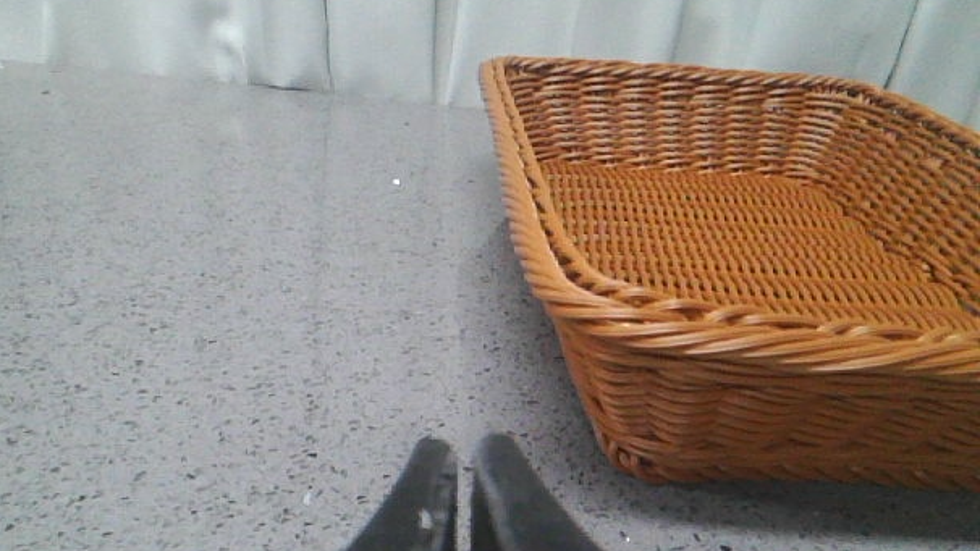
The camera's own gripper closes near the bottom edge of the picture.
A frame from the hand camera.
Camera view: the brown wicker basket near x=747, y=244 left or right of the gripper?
right
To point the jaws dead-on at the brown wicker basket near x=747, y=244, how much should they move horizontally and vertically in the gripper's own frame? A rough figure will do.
right 143 millimetres, down 37 millimetres
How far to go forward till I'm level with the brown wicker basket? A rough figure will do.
278 millimetres
